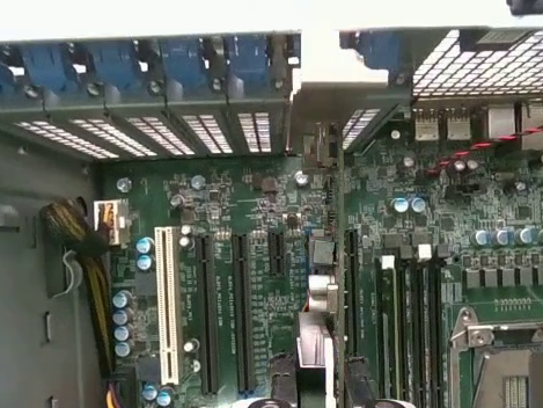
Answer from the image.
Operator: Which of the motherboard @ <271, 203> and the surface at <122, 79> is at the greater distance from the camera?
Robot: the motherboard @ <271, 203>
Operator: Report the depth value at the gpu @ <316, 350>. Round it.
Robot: approximately 14 cm
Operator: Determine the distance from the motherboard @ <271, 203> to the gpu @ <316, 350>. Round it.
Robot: approximately 13 cm
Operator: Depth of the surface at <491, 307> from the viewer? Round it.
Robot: approximately 26 cm
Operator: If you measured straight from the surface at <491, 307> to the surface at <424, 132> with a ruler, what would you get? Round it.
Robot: approximately 11 cm
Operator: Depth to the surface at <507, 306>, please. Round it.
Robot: approximately 26 cm
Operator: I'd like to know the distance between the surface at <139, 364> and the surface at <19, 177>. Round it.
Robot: approximately 12 cm
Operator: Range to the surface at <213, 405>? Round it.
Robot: approximately 25 cm
